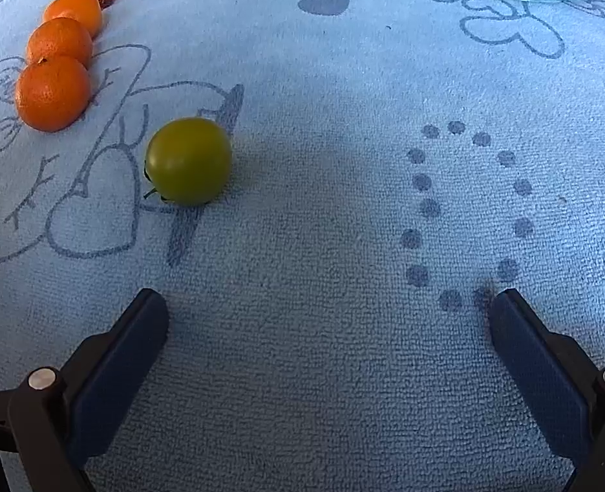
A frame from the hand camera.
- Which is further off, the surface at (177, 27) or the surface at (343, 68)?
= surface at (177, 27)
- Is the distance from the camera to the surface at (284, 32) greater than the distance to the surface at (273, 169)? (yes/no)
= Yes.
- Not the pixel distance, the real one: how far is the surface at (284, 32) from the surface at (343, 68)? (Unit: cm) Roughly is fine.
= 5
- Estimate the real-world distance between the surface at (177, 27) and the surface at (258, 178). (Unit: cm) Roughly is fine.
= 13
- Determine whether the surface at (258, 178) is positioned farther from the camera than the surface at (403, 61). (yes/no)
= No.
